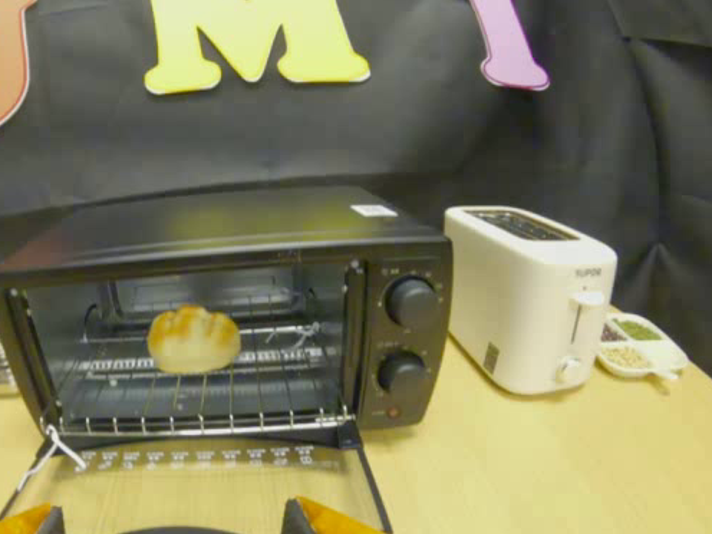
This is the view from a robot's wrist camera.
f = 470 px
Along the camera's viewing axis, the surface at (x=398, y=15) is 70.3 centimeters out.
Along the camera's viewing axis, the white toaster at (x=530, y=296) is 41.7 centimeters out.
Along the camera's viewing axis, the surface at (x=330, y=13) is 67.5 centimeters out.
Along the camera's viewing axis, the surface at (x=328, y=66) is 68.6 centimeters out.
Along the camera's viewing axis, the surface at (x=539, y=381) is 44.2 centimeters out.
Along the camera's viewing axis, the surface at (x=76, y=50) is 55.8 centimeters out.
